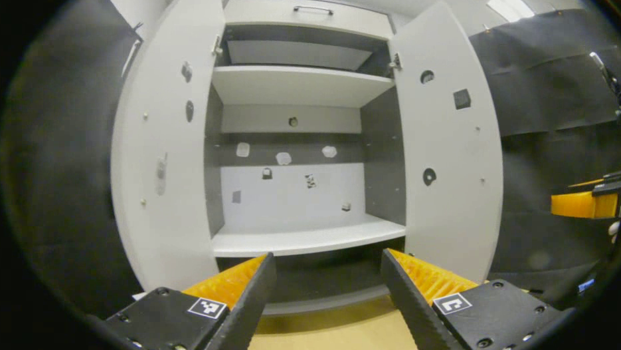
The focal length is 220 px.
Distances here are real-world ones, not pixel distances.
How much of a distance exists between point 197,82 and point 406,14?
1.392m

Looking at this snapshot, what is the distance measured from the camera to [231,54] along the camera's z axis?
0.525 meters

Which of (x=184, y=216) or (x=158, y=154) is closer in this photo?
(x=158, y=154)

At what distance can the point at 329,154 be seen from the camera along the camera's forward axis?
27.50 inches

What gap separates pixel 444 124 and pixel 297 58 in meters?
0.511

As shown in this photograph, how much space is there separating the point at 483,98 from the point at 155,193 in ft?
1.544

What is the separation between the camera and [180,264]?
0.215 m

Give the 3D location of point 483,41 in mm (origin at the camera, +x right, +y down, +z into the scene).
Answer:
(927, -810, 628)

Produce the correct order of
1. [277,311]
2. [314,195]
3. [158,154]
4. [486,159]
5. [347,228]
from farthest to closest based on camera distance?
[314,195] → [347,228] → [277,311] → [486,159] → [158,154]

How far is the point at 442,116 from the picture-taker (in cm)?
33.1

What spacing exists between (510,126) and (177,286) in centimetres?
126.8

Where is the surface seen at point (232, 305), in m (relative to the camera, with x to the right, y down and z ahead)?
(-0.041, 0.075, 0.083)

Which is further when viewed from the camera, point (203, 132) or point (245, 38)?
point (245, 38)

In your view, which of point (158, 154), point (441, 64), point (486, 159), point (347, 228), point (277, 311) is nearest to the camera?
point (158, 154)

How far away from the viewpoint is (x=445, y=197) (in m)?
0.343

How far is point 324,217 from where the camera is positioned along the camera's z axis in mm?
690

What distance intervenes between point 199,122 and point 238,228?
0.374m

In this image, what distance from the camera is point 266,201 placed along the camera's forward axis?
0.646 m

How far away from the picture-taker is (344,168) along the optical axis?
71.0 centimetres

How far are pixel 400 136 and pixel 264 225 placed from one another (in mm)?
485

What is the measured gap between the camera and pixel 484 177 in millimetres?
251

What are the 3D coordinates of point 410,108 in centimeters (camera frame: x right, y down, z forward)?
(23.0, -17.1, 42.7)

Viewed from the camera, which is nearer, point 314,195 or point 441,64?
point 441,64
